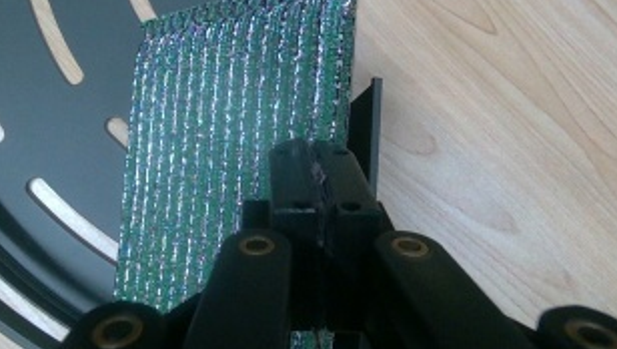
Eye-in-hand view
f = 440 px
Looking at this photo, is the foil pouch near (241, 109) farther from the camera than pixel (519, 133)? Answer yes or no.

no

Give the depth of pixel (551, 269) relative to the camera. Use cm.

20.8 cm from the camera.

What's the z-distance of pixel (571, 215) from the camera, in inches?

It's about 8.3 in away.

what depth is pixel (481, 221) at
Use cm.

20.4 cm.

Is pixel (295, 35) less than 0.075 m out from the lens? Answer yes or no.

no

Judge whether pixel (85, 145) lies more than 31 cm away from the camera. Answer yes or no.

no

